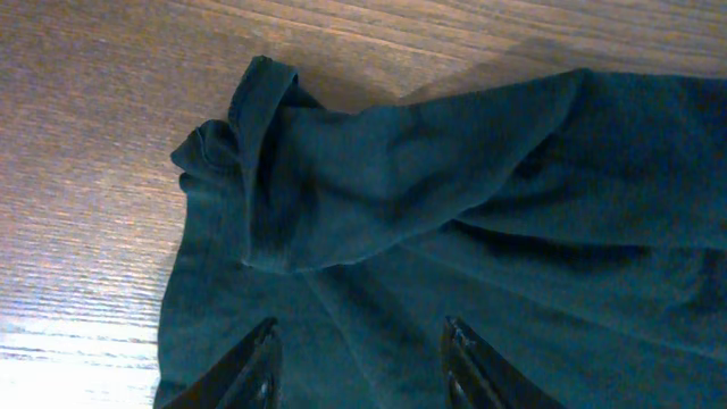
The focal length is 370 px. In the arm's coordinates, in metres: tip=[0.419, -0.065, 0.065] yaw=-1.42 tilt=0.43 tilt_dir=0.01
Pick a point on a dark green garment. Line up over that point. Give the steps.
Dark green garment: pixel (511, 206)
Spot straight below the gripper: (351, 276)
Error right in the picture ≈ 0.070 m
Error up in the picture ≈ 0.033 m
Picture right, in the arm's axes = (cos(yaw), sin(yaw)) = (cos(-1.42), sin(-1.42)) = (0.150, -0.989)
Picture up, in the arm's axes = (-sin(yaw), cos(yaw)) = (0.989, 0.150)
Move = error right · picture right + error up · picture up = 0.070 · (0.150, -0.989) + 0.033 · (0.989, 0.150) = (0.043, -0.064) m
Goal = tip + move = (0.419, -0.065) + (0.043, -0.064) = (0.462, -0.129) m
Length of the move = √(0.043² + (-0.064)²) = 0.077 m
Lined up already (within 0.02 m)? 0.077 ≥ 0.02, so no
